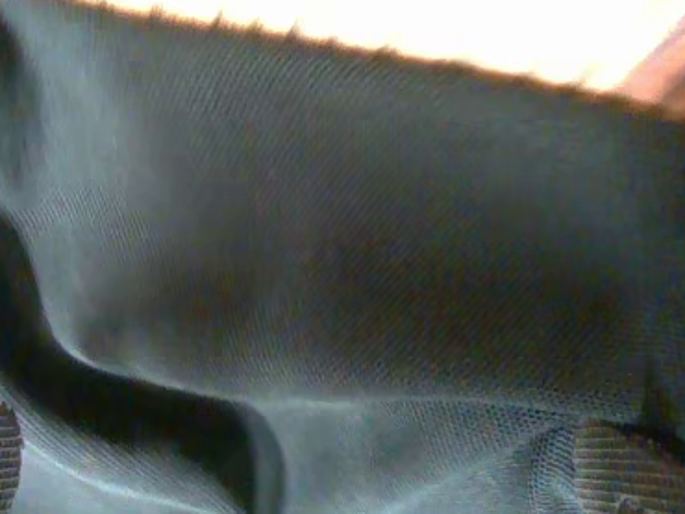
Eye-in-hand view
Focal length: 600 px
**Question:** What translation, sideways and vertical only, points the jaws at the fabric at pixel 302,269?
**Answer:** Right: 0.1 cm, then up: 2.1 cm

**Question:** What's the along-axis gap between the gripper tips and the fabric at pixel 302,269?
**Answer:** 1.6 cm

